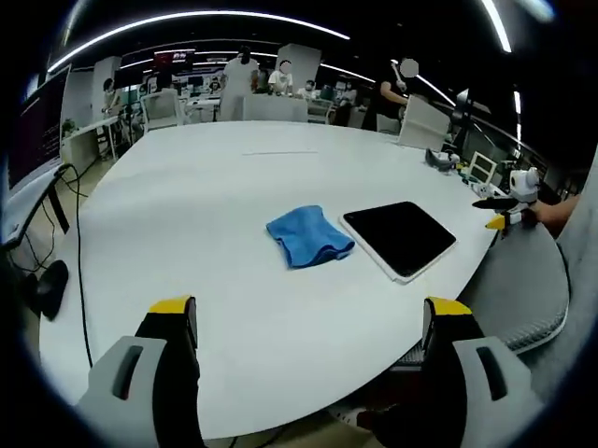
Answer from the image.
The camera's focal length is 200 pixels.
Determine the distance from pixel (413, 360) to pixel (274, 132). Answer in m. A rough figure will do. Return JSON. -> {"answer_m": 0.99}
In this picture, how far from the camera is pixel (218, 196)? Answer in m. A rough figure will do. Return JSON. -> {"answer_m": 0.37}
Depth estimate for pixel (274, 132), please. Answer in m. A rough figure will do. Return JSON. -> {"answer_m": 0.90}
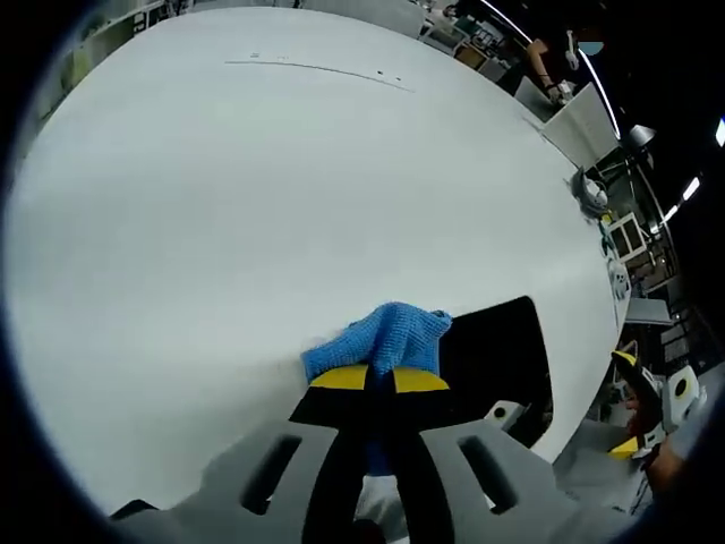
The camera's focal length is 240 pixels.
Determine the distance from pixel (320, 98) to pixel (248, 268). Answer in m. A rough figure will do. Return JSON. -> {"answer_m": 0.21}
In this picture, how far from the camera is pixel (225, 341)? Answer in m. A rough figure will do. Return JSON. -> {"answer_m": 0.11}
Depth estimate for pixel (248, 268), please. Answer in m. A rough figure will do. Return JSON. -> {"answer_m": 0.13}
